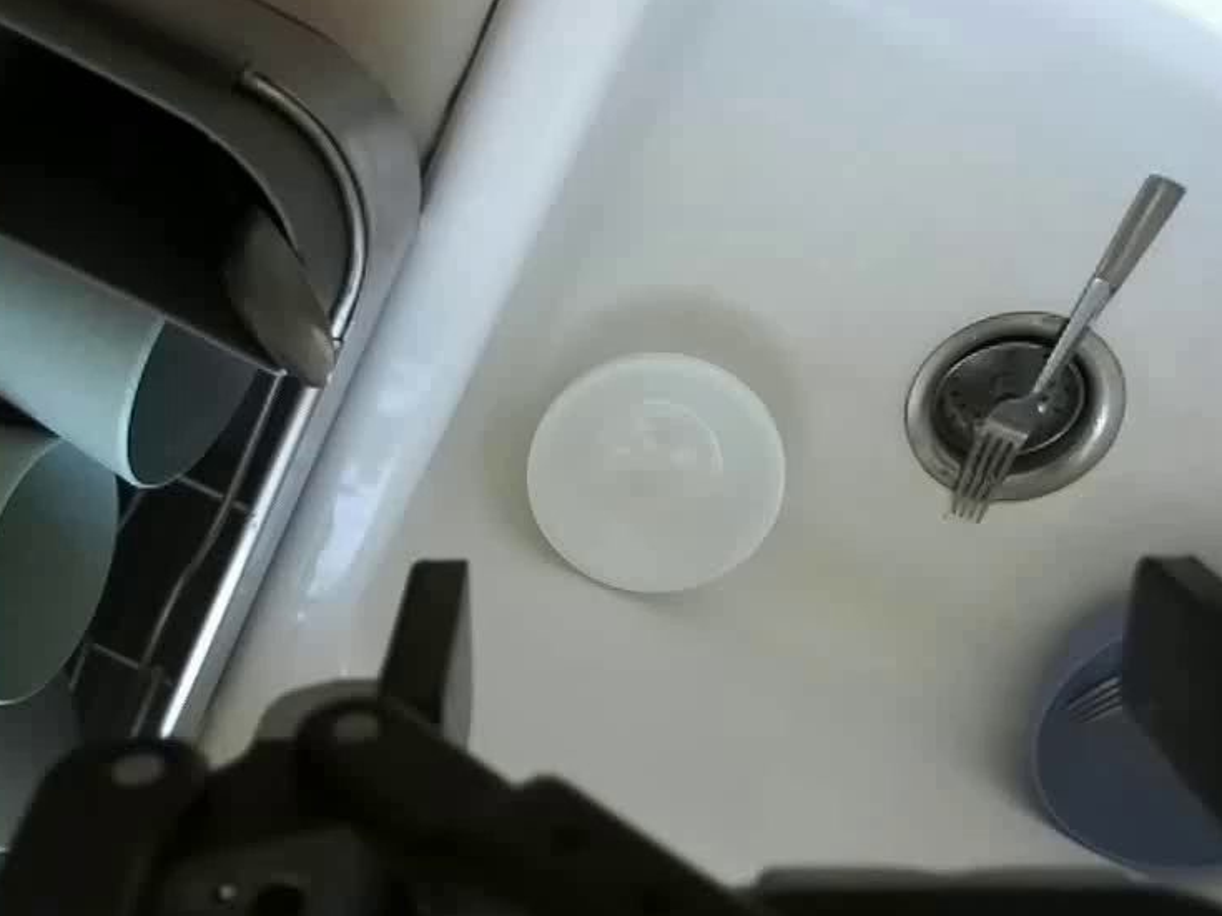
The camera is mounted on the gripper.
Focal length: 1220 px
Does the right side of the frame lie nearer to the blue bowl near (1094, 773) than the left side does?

yes

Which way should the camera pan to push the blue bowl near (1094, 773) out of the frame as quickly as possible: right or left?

left

